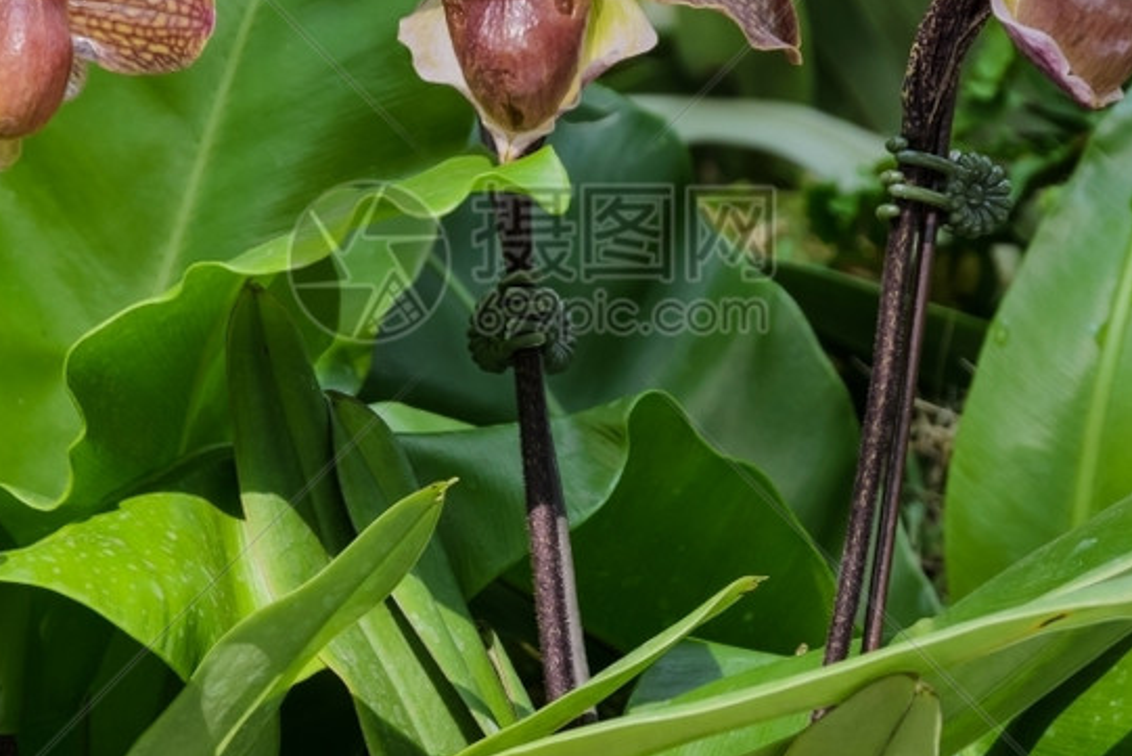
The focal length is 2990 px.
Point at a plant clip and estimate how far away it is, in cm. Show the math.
Position in the image: (959, 193)
Opposite edges: (892, 172), (1009, 204)
Span in the image = sqrt((1009 - 892)^2 + (204 - 172)^2) = 121 px
True span ≈ 2.2 cm
Distance = focal length * true span / span in the image = 2990 * 2.2 / 121 = 54.4 cm
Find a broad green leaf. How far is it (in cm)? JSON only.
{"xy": [624, 742], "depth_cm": 50.3}
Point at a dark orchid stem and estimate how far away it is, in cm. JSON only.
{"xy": [570, 658], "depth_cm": 56.1}
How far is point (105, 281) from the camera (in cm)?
63.9
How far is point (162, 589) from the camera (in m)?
0.540
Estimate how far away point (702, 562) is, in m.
0.622
